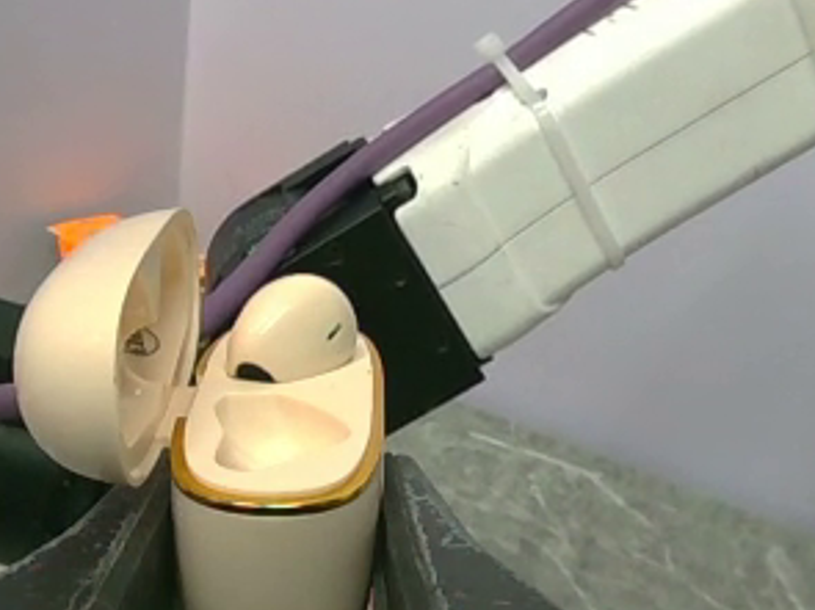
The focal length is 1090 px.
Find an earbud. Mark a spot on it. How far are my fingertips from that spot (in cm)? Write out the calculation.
Where the fingertips would meet: at (290, 475), depth ≈ 14.9 cm
Earbud: at (296, 324), depth ≈ 13.2 cm
Ahead = object depth − fingertip depth = 13.2 − 14.9 = -1.7 cm
Right of the fingertips ≈ 0.1 cm
Down from the fingertips ≈ -2.0 cm
Total distance = √(ahead² + right² + down²) = √((-1.7)² + 0.1² + (-2.0)²) = 2.6 cm
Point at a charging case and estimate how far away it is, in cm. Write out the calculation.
Pixel: (272, 462)
Edge pixels: (87, 241), (367, 604)
Span in the image = √((367 − 87)² + (604 − 241)²) = 458 px
Real span ≈ 5.1 cm
Distance from the camera = focal length × real span ÷ span in the image = 1090 × 5.1 ÷ 458 = 12.1 cm
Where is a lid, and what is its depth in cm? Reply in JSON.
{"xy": [111, 324], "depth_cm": 10.9}
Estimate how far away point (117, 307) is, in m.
0.11
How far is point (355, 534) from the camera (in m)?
0.11
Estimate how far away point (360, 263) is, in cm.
26.6
